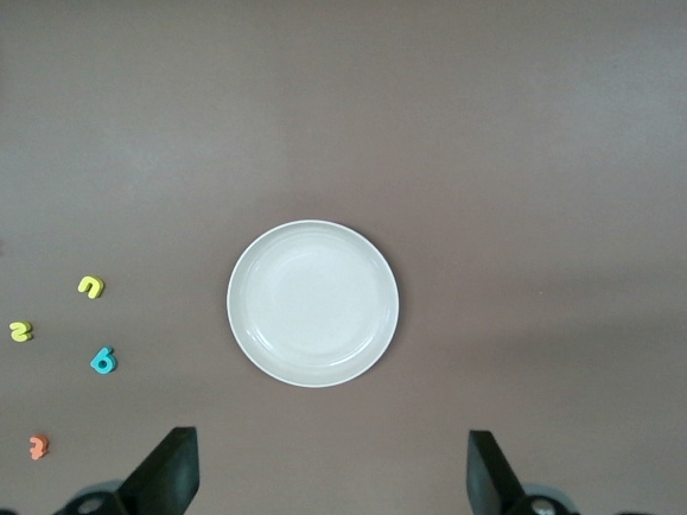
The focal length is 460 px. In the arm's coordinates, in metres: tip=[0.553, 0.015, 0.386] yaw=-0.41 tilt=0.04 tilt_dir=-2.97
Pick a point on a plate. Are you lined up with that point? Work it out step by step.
Plate: at (312, 292)
Where the gripper would land: (365, 279)
Error right in the image ≈ -0.063 m
Error up in the image ≈ -0.015 m
Image right, in the arm's axes = (cos(yaw), sin(yaw)) = (cos(-0.41), sin(-0.41)) = (0.917, -0.399)
Image up, in the arm's axes = (-sin(yaw), cos(yaw)) = (0.399, 0.917)
Move = error right * image right + error up * image up = -0.063 * (0.917, -0.399) + (-0.015) * (0.399, 0.917) = (-0.064, 0.011) m
Goal = tip + move = (0.553, 0.015) + (-0.064, 0.011) = (0.489, 0.026) m
Distance to move = sqrt((-0.064)^2 + 0.011^2) = 0.065 m
Lined up (within 0.02 m)? 0.065 >= 0.02, so no
